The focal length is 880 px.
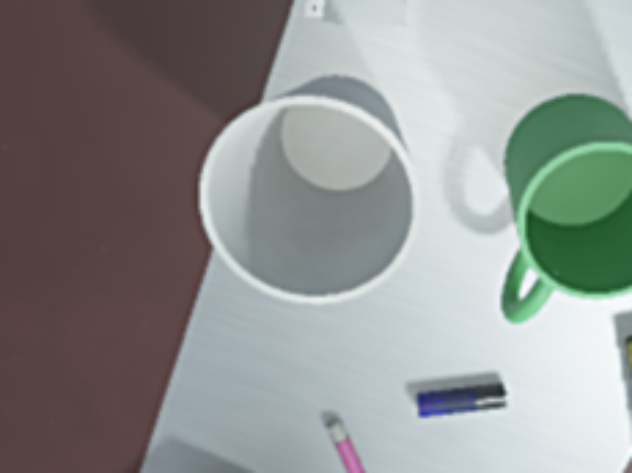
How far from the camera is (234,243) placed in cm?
37.8

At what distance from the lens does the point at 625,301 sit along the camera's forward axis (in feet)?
1.518

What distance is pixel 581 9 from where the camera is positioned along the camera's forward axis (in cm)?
40.8

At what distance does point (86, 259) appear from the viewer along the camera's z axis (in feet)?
1.622

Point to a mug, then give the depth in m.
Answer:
[586,204], 0.441 m

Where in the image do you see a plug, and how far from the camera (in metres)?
(358, 4), 0.415 metres

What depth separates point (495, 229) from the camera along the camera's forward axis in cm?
45.7

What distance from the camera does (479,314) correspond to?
477 millimetres

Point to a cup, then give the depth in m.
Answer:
[314, 193], 0.448 m

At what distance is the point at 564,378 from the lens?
1.593ft

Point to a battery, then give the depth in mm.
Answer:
(463, 400), 484 mm
